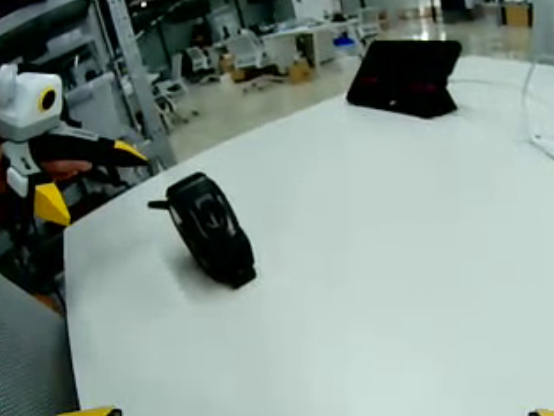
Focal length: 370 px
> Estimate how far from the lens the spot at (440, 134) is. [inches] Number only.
18.9
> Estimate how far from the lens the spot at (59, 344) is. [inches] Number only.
12.5
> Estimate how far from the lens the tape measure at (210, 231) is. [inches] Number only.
12.0
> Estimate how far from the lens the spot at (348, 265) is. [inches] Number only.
11.8
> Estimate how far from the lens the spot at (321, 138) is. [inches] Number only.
22.1
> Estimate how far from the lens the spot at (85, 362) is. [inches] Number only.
10.8
